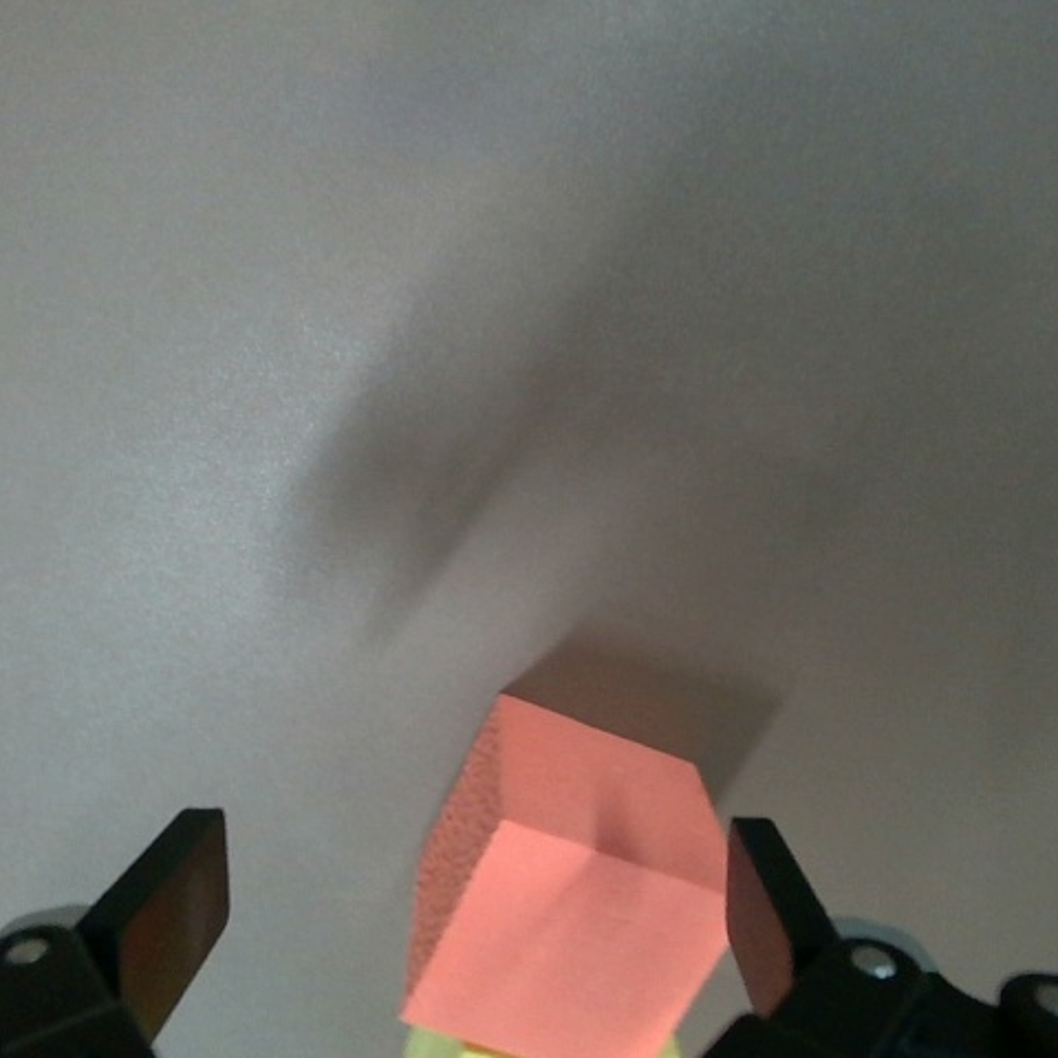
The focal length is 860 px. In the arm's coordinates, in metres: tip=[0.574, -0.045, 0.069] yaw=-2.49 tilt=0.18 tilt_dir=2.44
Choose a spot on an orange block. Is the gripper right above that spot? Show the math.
Orange block: pixel (571, 871)
Where the gripper would land: (482, 691)
Error right in the image ≈ 0.019 m
Error up in the image ≈ -0.017 m
Image right, in the arm's axes = (cos(yaw), sin(yaw)) = (cos(-2.49), sin(-2.49)) = (-0.795, -0.606)
Image up, in the arm's axes = (-sin(yaw), cos(yaw)) = (0.606, -0.795)
Move = error right × image right + error up × image up = 0.019 × (-0.795, -0.606) + (-0.017) × (0.606, -0.795) = (-0.025, 0.002) m
New position = tip + move = (0.574, -0.045) + (-0.025, 0.002) = (0.549, -0.043) m
Length of the move = √((-0.025)² + 0.002²) = 0.025 m
Lined up (within 0.02 m)? 0.025 ≥ 0.02, so no
